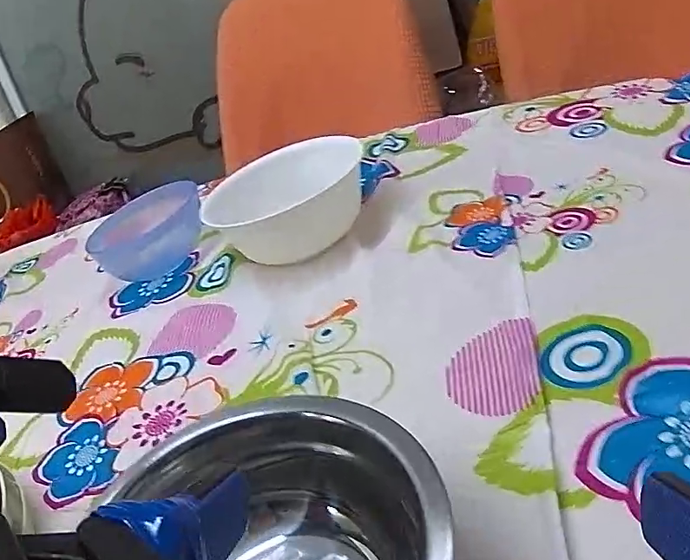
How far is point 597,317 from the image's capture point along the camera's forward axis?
0.896 feet

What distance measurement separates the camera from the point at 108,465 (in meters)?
0.316

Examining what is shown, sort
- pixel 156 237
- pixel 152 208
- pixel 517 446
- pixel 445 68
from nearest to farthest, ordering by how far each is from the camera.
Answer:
1. pixel 517 446
2. pixel 156 237
3. pixel 152 208
4. pixel 445 68

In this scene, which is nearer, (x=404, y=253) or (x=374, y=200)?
(x=404, y=253)

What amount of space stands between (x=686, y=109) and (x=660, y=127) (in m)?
0.038

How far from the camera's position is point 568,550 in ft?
0.611

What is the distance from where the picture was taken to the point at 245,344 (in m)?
0.362

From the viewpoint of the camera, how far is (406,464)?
15.9cm

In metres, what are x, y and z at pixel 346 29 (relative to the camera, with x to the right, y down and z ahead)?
(-0.007, -0.372, 0.919)

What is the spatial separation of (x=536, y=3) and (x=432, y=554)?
0.882 metres

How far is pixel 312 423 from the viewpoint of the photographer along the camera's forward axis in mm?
188

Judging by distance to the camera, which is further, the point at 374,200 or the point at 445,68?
the point at 445,68

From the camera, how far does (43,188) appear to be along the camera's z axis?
1.679 m

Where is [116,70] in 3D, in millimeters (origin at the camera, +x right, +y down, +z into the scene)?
(-629, -561, 1614)

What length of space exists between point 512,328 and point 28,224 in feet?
5.249

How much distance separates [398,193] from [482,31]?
878mm

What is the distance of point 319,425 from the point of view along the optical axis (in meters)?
0.187

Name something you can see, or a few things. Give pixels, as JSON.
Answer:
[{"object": "steel bowl", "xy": [312, 487]}]
